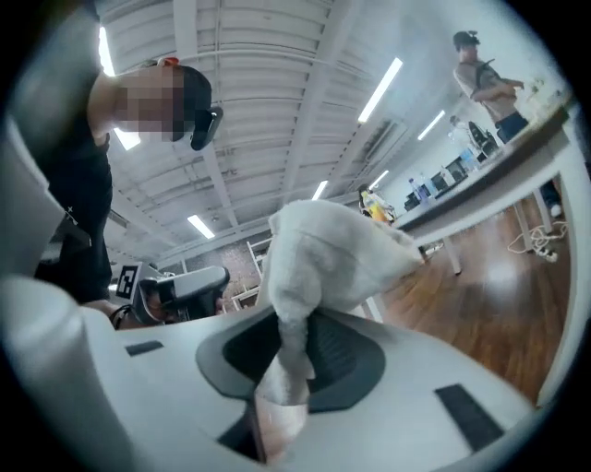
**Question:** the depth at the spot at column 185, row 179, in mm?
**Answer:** 2156

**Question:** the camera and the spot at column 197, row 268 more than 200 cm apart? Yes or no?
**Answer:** yes

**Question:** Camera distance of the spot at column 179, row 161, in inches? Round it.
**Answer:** 71

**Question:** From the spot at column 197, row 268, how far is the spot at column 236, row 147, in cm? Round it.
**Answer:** 376

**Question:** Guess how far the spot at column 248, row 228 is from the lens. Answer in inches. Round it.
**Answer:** 183

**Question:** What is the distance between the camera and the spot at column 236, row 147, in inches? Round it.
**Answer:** 86

